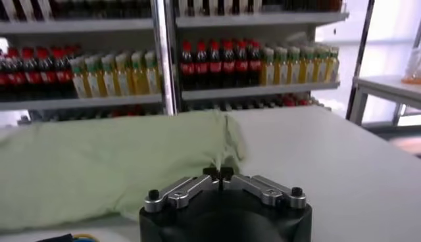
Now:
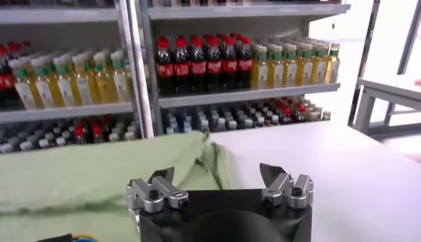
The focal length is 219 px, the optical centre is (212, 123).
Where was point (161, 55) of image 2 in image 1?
[185, 56]
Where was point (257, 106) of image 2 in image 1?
[265, 101]
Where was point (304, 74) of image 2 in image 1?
[307, 73]
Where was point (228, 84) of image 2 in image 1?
[240, 81]
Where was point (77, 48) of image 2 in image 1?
[116, 50]
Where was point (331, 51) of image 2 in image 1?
[331, 54]
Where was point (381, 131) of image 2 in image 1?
[389, 130]
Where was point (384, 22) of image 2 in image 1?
[392, 26]
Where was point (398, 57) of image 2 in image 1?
[407, 60]
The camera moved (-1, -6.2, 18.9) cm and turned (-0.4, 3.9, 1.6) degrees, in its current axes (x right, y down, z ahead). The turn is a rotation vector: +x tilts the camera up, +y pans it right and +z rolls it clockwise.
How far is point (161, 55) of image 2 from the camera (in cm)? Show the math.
Match in image 1: (185, 56)
Lens distortion: small
Without the rotation = (185, 56) rotated by (0.4, -3.9, -1.6) degrees = (168, 55)
Parallax in x = 168 - 161 = 7 px, too small to triangulate
Depth by eye ≈ 90.5 cm
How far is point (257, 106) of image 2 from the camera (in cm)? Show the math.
Match in image 1: (265, 101)
Lens distortion: small
Without the rotation = (265, 101) rotated by (0.4, -3.9, -1.6) degrees = (249, 99)
Parallax in x = 249 - 257 = -8 px, too small to triangulate
Depth by eye ≈ 125.3 cm
